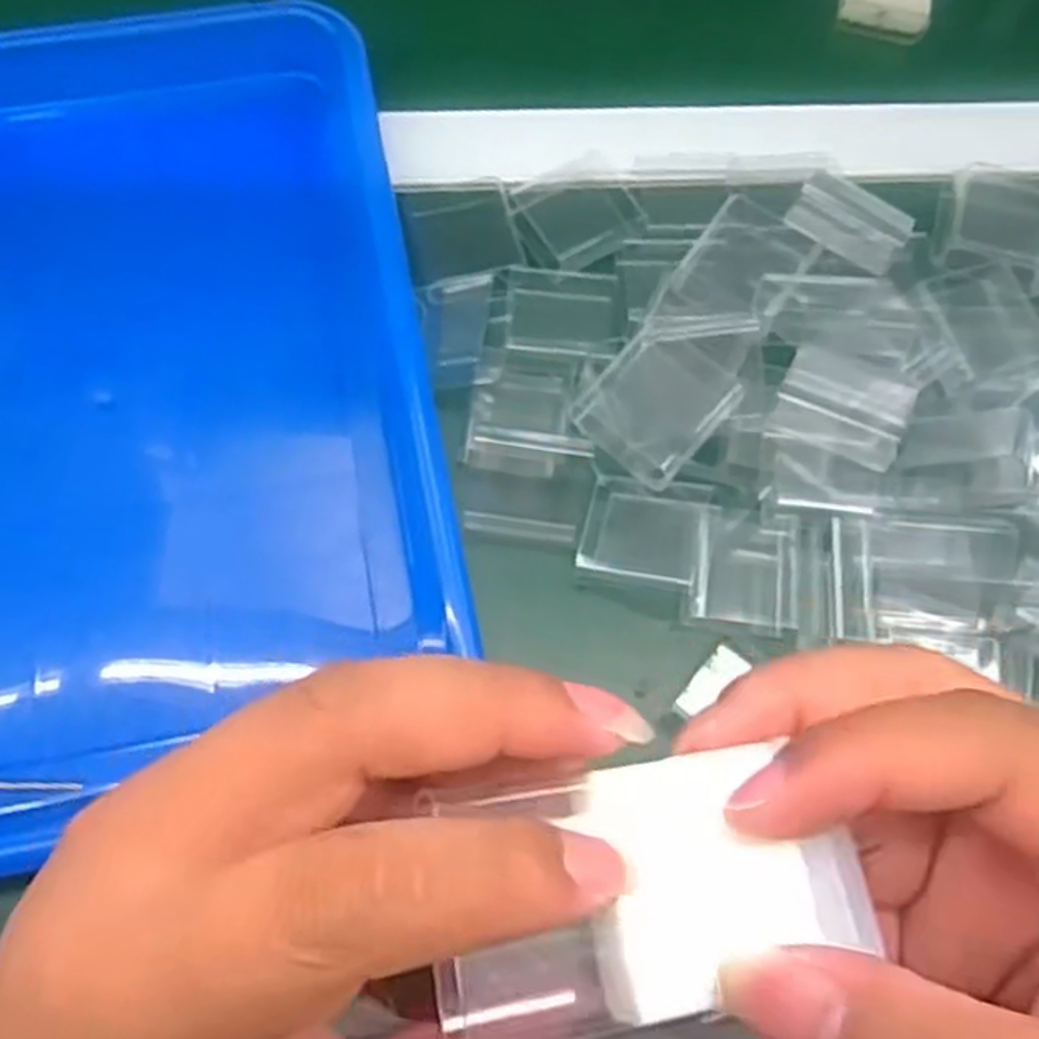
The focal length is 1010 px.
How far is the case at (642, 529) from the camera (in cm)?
38.3
